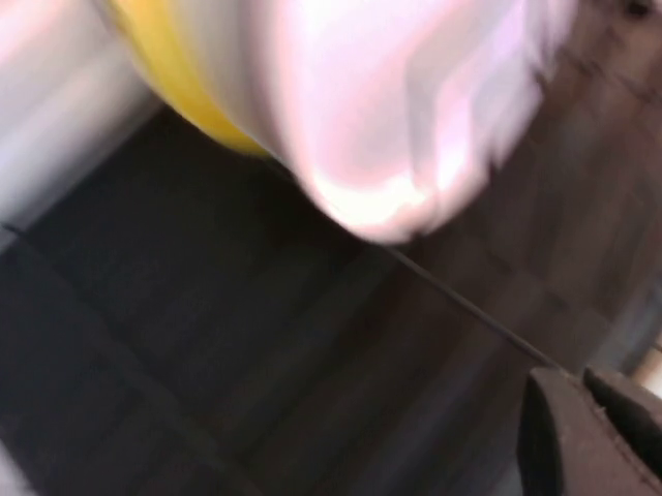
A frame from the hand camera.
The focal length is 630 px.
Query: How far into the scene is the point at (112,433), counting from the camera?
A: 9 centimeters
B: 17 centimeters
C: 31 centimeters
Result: C
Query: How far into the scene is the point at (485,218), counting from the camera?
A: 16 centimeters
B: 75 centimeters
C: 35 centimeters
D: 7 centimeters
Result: C
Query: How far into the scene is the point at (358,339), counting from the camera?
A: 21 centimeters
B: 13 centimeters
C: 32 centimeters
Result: C
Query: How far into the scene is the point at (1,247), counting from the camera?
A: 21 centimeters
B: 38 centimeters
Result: B
